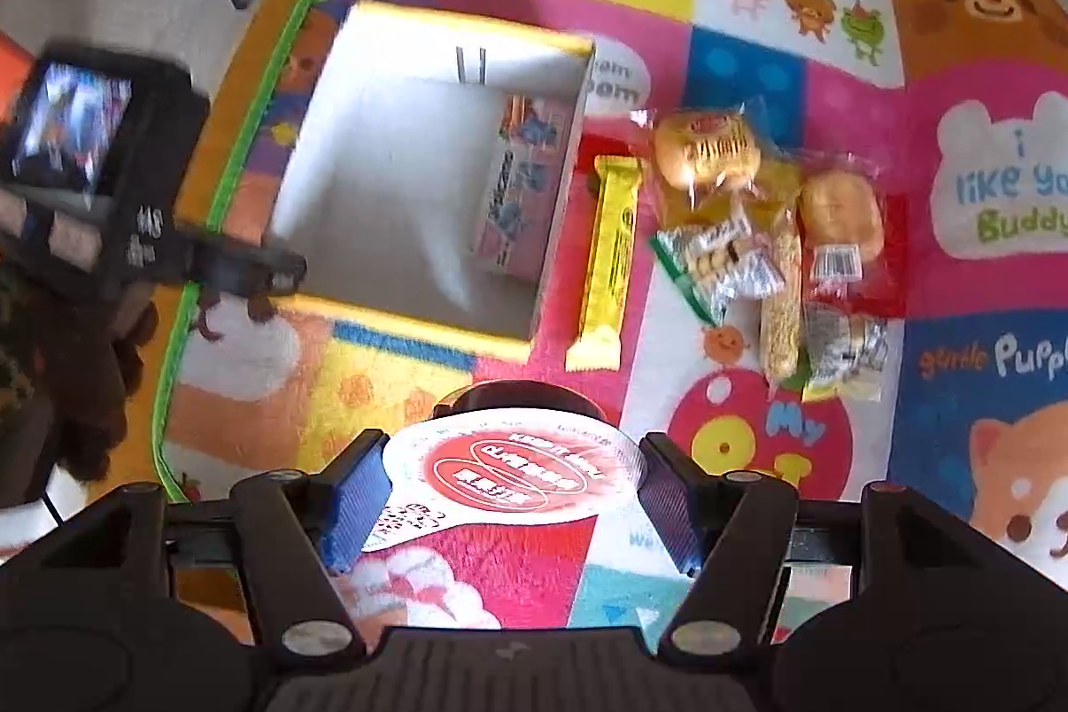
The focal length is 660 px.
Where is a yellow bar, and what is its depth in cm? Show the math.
Position in the image: (606, 257)
Endpoints: (591, 370), (618, 156)
Apparent size = sqrt((618 - 591)^2 + (370 - 156)^2) = 216 px
Physical size ≈ 14.2 cm
Distance = focal length * physical size / apparent size = 660 * 14.2 / 216 = 43.4 cm
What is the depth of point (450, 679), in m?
0.052
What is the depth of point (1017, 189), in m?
0.349
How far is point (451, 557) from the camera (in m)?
0.384
